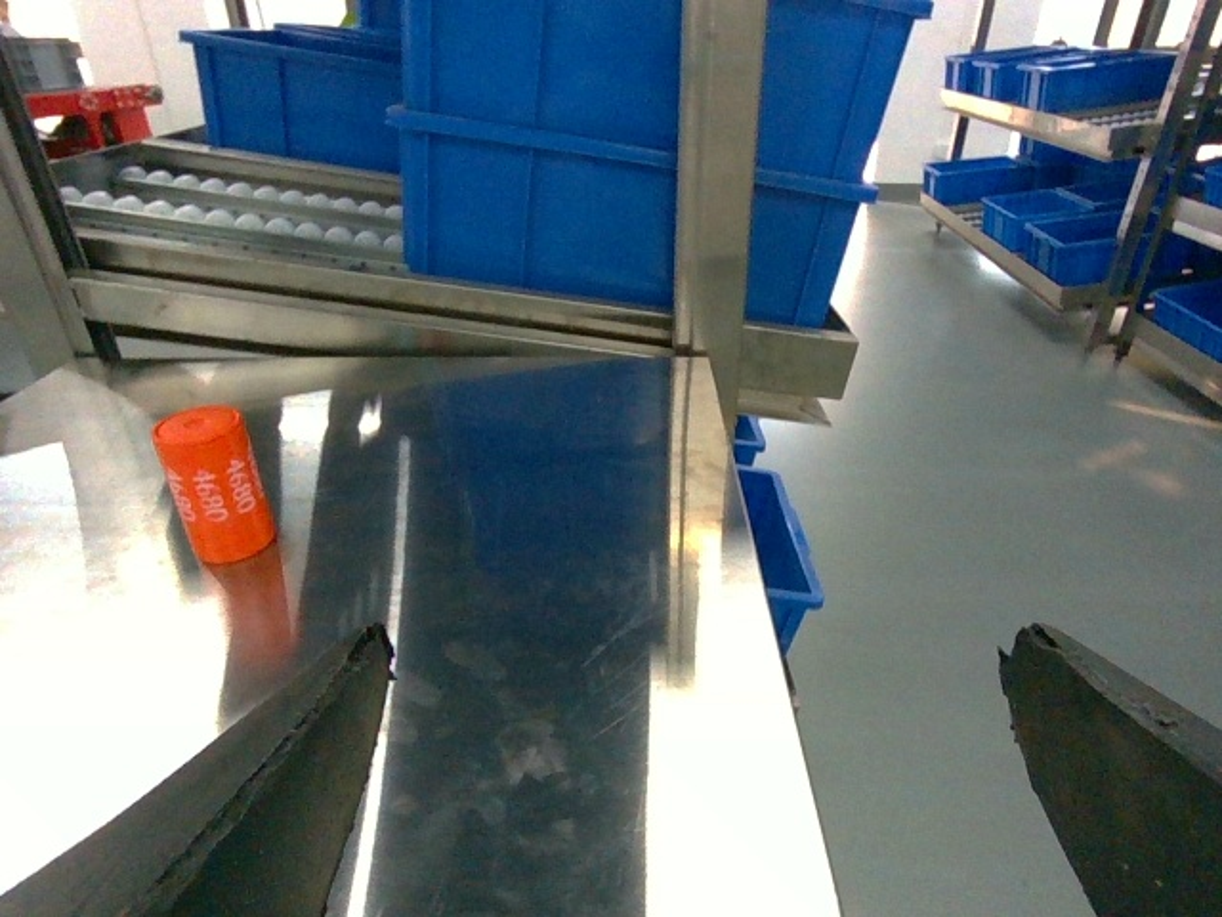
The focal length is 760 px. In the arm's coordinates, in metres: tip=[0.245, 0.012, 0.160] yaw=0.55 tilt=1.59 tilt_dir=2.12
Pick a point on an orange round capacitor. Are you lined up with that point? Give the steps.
Orange round capacitor: at (201, 444)
Going straight down, the gripper lands: below the image
Gap right in the image ~ -0.246 m
Gap up in the image ~ 0.292 m
Image right, in the arm's axes = (cos(yaw), sin(yaw)) = (cos(0.55), sin(0.55)) = (0.853, 0.523)
Image up, in the arm's axes = (-sin(yaw), cos(yaw)) = (-0.523, 0.853)
Move = gap right * image right + gap up * image up = -0.246 * (0.853, 0.523) + 0.292 * (-0.523, 0.853) = (-0.363, 0.120) m
Target = tip + move = (0.245, 0.012) + (-0.363, 0.120) = (-0.118, 0.132) m
Length of the move = sqrt((-0.363)**2 + 0.120**2) = 0.382 m
Lined up (within 0.02 m)? 0.382 >= 0.02, so no
